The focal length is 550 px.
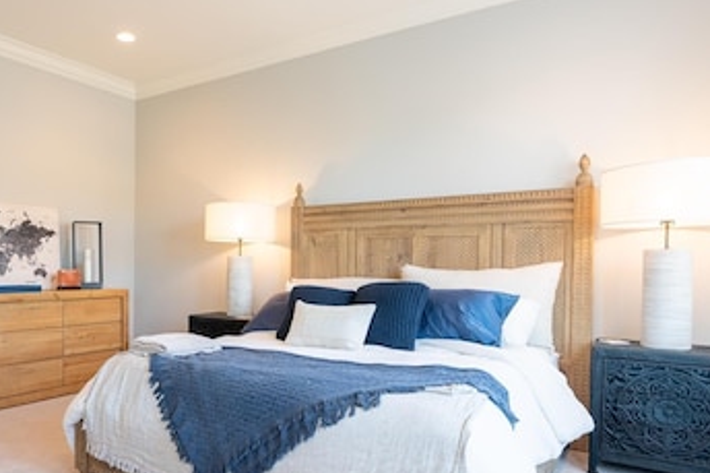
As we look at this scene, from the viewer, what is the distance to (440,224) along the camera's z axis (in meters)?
3.84

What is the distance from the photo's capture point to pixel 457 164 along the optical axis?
3894 millimetres

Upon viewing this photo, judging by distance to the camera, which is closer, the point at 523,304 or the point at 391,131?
the point at 523,304

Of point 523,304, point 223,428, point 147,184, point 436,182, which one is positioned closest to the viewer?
point 223,428

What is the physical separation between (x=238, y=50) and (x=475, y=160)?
2.13 metres

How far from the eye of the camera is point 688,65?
134 inches

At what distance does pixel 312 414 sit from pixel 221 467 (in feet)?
1.44

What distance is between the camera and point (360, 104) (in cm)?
422

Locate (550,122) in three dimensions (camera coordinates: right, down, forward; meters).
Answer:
(1.11, -0.66, 3.67)

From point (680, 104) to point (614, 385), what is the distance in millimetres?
1548

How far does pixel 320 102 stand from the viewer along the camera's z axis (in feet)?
14.3

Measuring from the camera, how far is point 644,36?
3.50 metres

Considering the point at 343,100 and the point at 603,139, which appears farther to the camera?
the point at 343,100

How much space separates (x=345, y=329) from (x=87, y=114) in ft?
11.1

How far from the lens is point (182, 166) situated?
4.93 m

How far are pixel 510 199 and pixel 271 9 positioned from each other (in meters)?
2.03

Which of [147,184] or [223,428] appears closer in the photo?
[223,428]

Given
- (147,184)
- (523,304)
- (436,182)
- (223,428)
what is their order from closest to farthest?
(223,428) → (523,304) → (436,182) → (147,184)

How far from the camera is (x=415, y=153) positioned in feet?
13.2

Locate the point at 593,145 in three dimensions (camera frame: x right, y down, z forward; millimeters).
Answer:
(1310, -507, 3572)

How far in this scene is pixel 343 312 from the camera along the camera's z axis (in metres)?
2.99

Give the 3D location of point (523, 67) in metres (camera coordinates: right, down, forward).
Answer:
(0.97, -1.02, 3.75)

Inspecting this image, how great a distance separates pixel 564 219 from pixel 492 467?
2.20m
